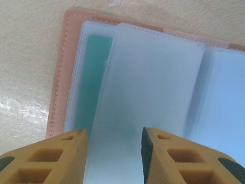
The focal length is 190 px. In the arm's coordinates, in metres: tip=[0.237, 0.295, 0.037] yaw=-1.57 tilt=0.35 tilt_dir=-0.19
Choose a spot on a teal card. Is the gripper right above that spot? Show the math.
Teal card: pixel (92, 76)
Spot straight below the gripper: (114, 121)
Gap right in the image ≈ -0.013 m
Gap up in the image ≈ 0.027 m
Image right, in the arm's axes = (cos(yaw), sin(yaw)) = (cos(-1.57), sin(-1.57)) = (0.001, -1.000)
Image up, in the arm's axes = (-sin(yaw), cos(yaw)) = (1.000, 0.001)
Move = gap right · image right + gap up · image up = -0.013 · (0.001, -1.000) + 0.027 · (1.000, 0.001) = (0.027, 0.013) m
New position = tip + move = (0.237, 0.295) + (0.027, 0.013) = (0.264, 0.308) m
Length of the move = √(0.027² + 0.013²) = 0.030 m
Lined up (within 0.02 m)? 0.030 ≥ 0.02, so no
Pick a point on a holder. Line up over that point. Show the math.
Holder: pixel (57, 90)
Spot straight below the gripper: (114, 121)
Gap right in the image ≈ -0.035 m
Gap up in the image ≈ 0.018 m
Image right, in the arm's axes = (cos(yaw), sin(yaw)) = (cos(-1.57), sin(-1.57)) = (0.001, -1.000)
Image up, in the arm's axes = (-sin(yaw), cos(yaw)) = (1.000, 0.001)
Move = gap right · image right + gap up · image up = -0.035 · (0.001, -1.000) + 0.018 · (1.000, 0.001) = (0.018, 0.035) m
New position = tip + move = (0.237, 0.295) + (0.018, 0.035) = (0.255, 0.330) m
Length of the move = √(0.018² + 0.035²) = 0.039 m
Lined up before the move (within 0.02 m)? 0.039 ≥ 0.02, so no
